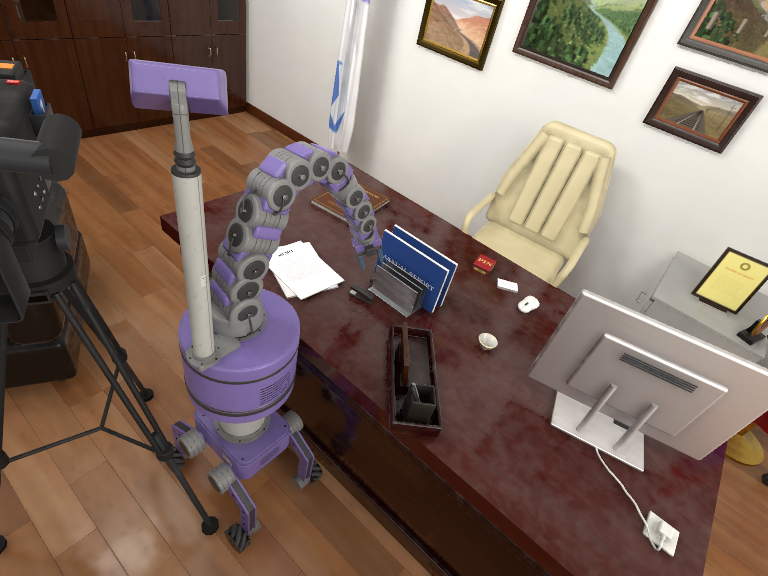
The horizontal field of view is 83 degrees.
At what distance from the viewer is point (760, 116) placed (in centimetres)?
212.6

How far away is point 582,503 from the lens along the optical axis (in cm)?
124.1

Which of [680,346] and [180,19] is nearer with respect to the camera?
[680,346]

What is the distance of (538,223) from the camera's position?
105.11 inches

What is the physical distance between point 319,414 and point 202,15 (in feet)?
12.04

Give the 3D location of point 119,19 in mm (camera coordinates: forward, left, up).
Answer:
(3295, 1993, 2023)

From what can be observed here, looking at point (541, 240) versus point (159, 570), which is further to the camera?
point (541, 240)

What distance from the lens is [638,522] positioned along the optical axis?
1.23m

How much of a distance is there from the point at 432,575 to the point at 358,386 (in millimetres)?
910

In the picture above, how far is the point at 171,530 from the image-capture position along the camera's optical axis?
1.65 metres

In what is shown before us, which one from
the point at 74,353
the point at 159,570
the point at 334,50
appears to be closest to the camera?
the point at 159,570

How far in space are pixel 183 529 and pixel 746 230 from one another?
119.89 inches

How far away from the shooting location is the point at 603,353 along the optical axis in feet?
4.16

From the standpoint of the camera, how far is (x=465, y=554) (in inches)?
60.05

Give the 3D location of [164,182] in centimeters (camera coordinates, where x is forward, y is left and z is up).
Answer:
(335.5, 168.4, 80.9)

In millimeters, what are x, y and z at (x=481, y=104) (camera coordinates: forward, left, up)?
(2989, -667, 1254)

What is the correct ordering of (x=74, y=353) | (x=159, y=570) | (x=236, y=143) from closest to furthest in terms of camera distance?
(x=159, y=570) → (x=74, y=353) → (x=236, y=143)

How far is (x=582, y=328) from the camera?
126.9cm

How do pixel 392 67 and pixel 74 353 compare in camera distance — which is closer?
pixel 74 353

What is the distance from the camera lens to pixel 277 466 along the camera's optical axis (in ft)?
6.27

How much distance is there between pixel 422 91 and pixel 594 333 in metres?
2.55

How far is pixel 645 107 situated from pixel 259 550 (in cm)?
285.8

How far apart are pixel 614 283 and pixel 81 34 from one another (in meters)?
4.15
